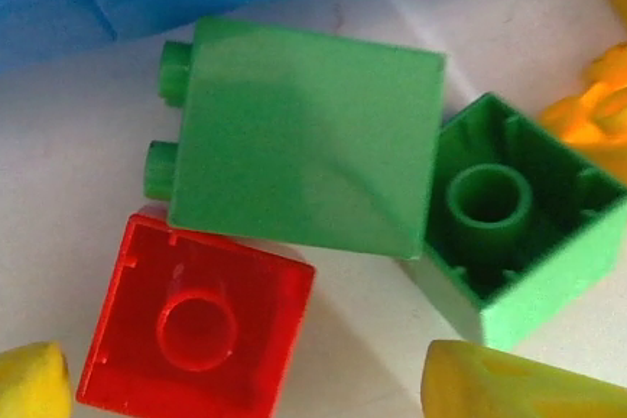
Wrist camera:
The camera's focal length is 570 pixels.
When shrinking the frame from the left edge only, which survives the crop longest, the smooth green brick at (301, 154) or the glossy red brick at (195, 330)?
The smooth green brick.
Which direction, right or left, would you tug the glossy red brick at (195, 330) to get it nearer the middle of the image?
Right.
